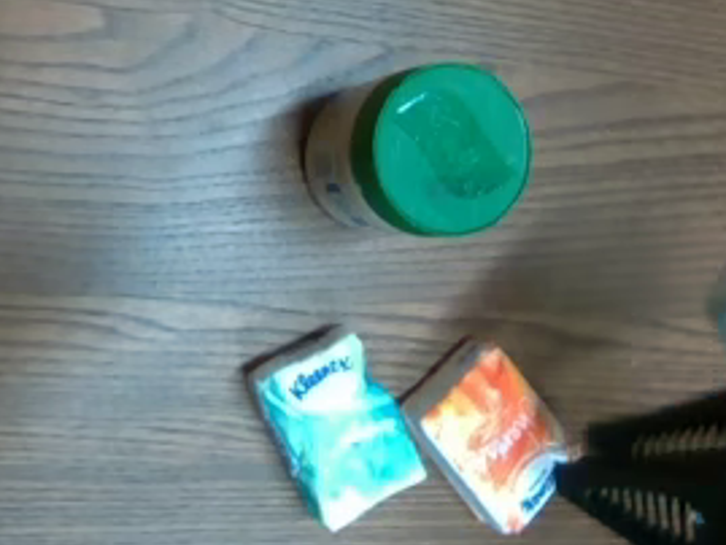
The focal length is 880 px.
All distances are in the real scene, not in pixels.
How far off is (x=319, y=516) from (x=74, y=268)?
14.9 centimetres

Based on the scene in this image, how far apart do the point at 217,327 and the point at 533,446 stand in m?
0.154

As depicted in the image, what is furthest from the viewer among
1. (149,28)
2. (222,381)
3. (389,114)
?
(222,381)

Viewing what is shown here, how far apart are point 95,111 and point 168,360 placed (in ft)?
0.366

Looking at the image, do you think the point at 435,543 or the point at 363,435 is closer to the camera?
the point at 363,435

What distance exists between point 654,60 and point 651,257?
102 mm

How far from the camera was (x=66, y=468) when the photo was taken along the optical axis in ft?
1.212

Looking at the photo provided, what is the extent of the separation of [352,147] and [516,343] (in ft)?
0.529

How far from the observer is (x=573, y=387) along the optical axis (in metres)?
0.455

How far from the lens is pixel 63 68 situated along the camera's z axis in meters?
0.355

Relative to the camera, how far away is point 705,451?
1.113 feet

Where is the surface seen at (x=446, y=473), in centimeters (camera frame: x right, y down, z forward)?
(3.7, 9.1, 41.4)

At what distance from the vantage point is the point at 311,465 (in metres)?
0.377

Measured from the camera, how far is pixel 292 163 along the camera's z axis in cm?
39.4

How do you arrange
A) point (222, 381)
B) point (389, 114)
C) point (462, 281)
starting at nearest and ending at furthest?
point (389, 114) → point (222, 381) → point (462, 281)

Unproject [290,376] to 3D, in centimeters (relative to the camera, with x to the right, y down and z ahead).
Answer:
(-3.1, 4.3, 37.3)

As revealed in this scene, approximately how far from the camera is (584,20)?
44.2 centimetres

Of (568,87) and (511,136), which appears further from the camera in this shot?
(568,87)

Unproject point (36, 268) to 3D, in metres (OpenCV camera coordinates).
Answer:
(-0.137, -0.002, 0.358)

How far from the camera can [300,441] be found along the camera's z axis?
37.6 centimetres

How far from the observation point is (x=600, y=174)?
0.451m

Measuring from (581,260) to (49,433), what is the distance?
0.872 feet
